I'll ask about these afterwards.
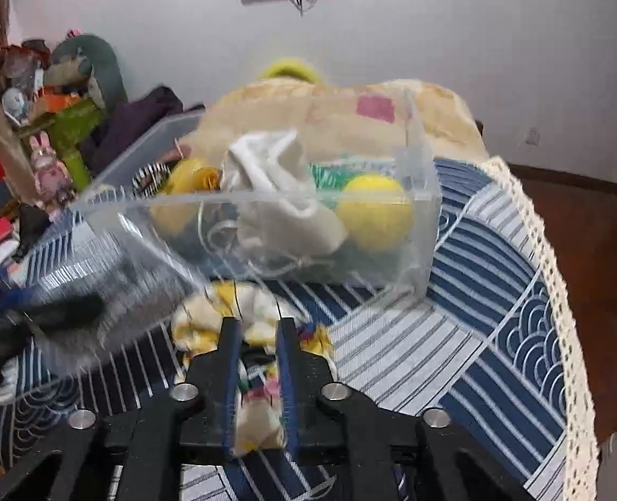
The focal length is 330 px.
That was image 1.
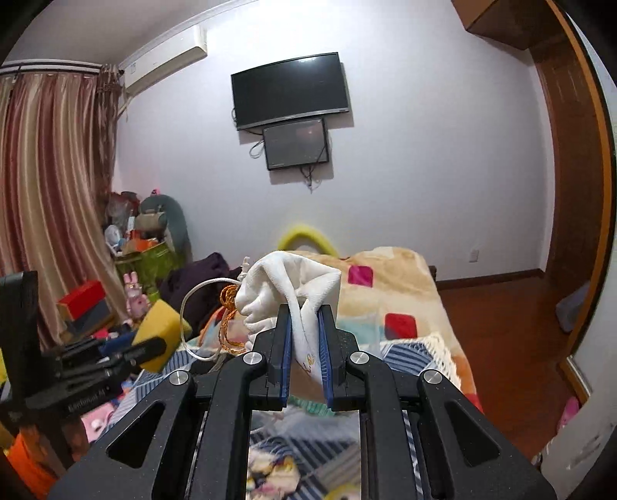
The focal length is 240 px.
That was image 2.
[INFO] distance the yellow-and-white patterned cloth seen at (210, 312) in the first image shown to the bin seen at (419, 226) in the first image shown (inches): 4.4
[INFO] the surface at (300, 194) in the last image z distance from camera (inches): 59.0
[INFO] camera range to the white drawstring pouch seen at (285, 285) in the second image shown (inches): 4.9
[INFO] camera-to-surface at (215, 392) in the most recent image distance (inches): 2.4
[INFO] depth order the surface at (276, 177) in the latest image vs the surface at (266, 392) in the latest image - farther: surface at (276, 177) in the latest image
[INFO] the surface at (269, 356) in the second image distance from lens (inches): 3.4
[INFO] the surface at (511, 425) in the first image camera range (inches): 4.8
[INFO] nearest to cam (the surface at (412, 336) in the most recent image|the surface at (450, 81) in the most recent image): surface at (412, 336) in the most recent image
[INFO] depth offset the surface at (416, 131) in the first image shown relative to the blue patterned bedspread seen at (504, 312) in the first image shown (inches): 1.3
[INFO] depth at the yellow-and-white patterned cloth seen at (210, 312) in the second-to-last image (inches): 6.3
